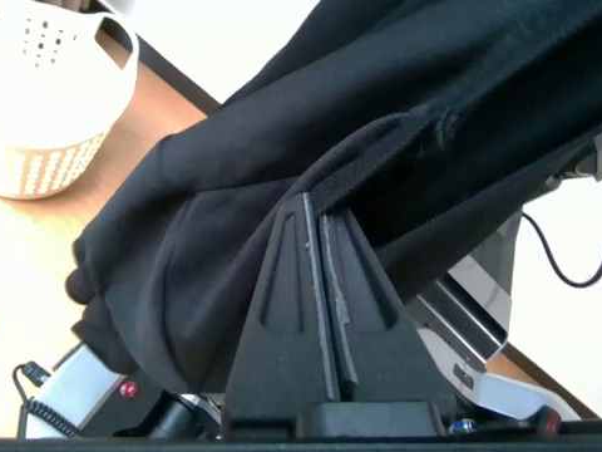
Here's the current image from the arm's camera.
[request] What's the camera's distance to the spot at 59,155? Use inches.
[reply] Around 34.4 in.
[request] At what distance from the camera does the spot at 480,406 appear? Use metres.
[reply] Estimated at 0.392 m.
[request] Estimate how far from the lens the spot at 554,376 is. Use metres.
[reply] About 1.712 m from the camera.
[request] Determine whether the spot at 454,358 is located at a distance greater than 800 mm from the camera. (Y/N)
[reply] N
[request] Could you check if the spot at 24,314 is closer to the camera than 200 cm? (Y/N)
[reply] Y
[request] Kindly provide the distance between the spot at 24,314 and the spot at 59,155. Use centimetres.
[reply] My estimate is 40.9 cm.
